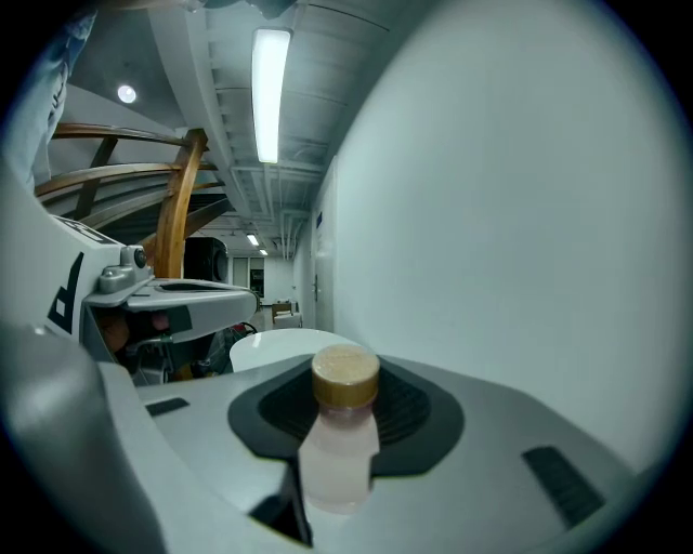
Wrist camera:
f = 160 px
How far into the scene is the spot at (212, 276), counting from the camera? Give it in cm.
Somewhere near 155.3 centimeters.
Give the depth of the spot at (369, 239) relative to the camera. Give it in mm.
It's 654 millimeters away.
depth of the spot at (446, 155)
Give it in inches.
Roughly 11.7 inches.
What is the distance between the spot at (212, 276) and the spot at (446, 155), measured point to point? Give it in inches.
Somewhere around 86.2 inches.
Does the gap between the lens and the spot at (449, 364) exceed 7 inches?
Yes
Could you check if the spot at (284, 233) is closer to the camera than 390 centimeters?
Yes
